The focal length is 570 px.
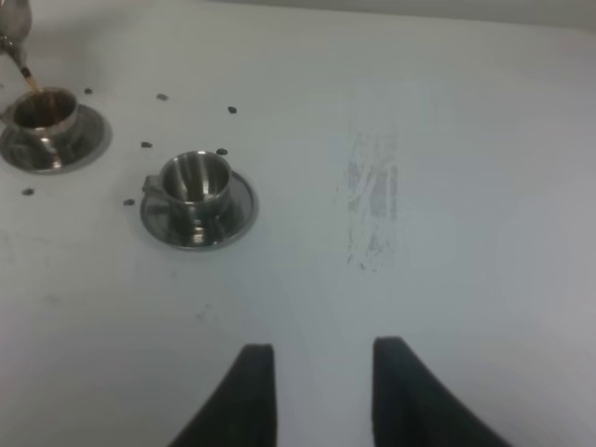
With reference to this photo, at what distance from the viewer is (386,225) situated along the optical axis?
479 millimetres

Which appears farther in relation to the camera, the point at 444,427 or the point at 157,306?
the point at 157,306

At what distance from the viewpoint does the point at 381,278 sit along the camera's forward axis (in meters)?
0.443

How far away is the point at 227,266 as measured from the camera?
0.448 meters

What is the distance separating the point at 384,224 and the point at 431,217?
0.042 meters

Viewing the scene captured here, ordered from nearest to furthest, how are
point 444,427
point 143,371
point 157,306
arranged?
point 444,427 → point 143,371 → point 157,306

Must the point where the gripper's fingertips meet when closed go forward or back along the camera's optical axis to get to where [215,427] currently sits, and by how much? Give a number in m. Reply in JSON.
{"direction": "back", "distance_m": 0.036}

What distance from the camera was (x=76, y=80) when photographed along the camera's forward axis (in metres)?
0.603

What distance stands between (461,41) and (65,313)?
516 mm

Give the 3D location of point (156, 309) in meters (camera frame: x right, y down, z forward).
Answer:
(-0.106, 0.063, 0.421)

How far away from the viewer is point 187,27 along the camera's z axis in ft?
2.211

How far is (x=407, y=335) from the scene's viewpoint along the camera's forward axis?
41.1 centimetres

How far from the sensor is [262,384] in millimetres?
98

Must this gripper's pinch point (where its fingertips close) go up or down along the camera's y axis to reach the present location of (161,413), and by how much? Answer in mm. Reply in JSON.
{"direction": "down", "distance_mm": 92}

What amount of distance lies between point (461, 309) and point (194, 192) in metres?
0.233

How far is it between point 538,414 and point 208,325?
23.2 cm

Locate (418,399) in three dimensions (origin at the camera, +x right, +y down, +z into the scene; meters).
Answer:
(0.019, 0.028, 0.091)

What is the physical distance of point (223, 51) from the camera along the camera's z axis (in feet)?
2.108

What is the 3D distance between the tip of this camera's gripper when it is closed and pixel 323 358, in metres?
0.285

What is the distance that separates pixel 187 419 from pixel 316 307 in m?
0.120

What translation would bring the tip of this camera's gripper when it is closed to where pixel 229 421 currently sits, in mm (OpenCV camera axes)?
(-13, 0, -34)

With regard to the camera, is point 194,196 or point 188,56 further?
point 188,56

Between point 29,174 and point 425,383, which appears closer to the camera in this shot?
point 425,383

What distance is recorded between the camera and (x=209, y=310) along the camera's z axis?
1.383 feet

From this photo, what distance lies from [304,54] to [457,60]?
17.2cm

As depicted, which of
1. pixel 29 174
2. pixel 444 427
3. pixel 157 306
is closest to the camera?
pixel 444 427

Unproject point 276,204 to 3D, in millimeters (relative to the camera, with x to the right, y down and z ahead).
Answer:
(-21, -18, 493)
